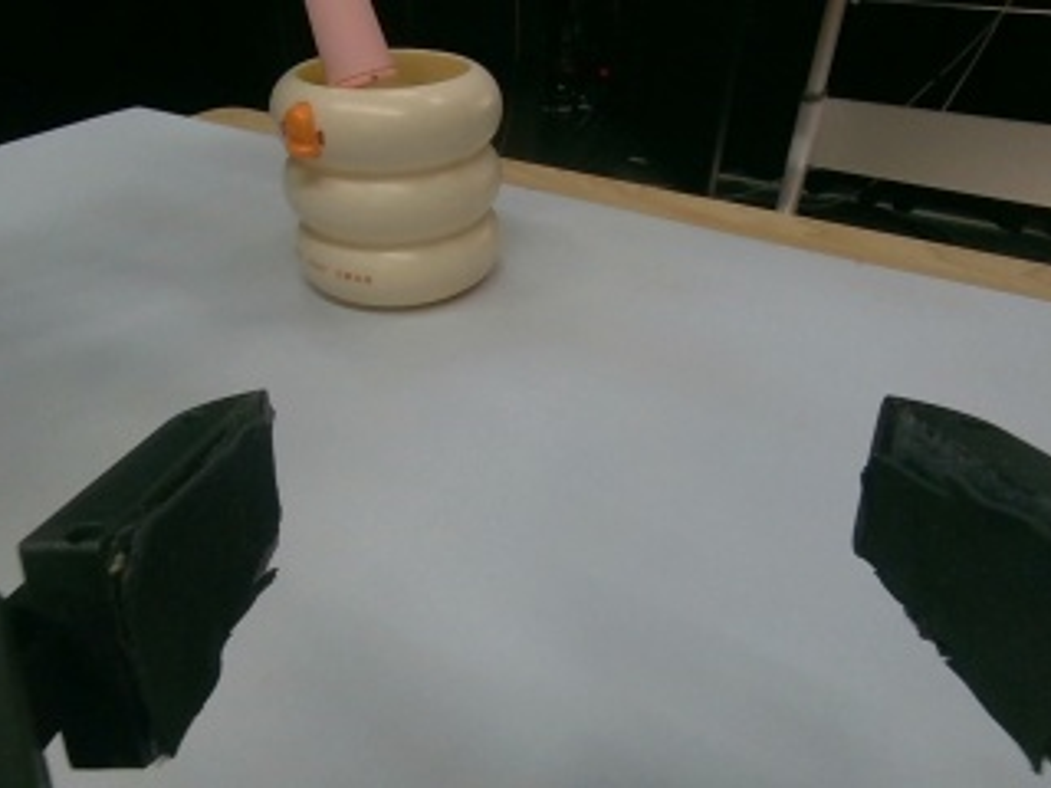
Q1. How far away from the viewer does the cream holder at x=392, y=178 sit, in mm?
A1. Roughly 300 millimetres.

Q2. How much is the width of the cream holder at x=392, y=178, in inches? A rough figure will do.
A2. Roughly 4 inches.

